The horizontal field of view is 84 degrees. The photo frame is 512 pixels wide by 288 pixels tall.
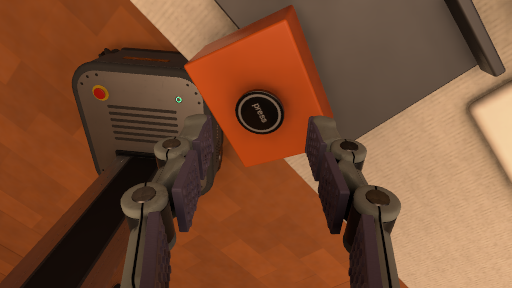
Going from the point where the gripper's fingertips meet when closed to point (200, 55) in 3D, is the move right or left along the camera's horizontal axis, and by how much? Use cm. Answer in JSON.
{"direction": "left", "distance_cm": 4.2}

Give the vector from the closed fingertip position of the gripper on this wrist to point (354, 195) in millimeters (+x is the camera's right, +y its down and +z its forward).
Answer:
(32, 14, -44)

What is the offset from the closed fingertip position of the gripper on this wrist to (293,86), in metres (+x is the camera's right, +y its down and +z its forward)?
(0.024, -0.043, 0.055)

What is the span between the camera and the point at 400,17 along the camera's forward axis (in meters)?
0.212

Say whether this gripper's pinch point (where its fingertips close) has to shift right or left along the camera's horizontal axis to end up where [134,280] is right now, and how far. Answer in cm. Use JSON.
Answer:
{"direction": "left", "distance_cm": 3.2}

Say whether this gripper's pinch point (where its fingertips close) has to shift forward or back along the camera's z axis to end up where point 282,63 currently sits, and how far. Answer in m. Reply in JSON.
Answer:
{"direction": "forward", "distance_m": 0.047}

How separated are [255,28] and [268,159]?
0.103 m

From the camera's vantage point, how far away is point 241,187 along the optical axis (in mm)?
1282

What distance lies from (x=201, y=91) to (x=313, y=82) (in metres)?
0.082

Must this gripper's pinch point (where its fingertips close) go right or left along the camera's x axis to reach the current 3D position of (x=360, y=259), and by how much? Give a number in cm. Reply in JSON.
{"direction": "right", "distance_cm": 2.7}

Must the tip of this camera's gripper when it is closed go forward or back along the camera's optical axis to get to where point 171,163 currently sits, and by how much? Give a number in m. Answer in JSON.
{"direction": "back", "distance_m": 0.028}

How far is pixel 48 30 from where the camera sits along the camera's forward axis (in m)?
0.993

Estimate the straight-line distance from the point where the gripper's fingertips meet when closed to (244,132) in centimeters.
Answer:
8.7

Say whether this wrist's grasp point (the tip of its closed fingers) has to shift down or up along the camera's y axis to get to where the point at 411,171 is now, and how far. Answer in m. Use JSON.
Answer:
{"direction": "down", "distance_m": 0.025}

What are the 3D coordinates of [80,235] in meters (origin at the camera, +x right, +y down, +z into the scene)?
(-0.396, 0.206, 0.638)

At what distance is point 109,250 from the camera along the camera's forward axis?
610 millimetres

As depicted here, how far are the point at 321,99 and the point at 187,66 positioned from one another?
101 millimetres

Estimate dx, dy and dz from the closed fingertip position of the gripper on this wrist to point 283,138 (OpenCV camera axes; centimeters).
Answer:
(2.0, -0.7, 8.2)

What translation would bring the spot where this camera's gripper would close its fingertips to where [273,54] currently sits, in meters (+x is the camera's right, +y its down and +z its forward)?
(0.010, -0.061, 0.045)

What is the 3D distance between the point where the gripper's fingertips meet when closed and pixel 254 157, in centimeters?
10.0
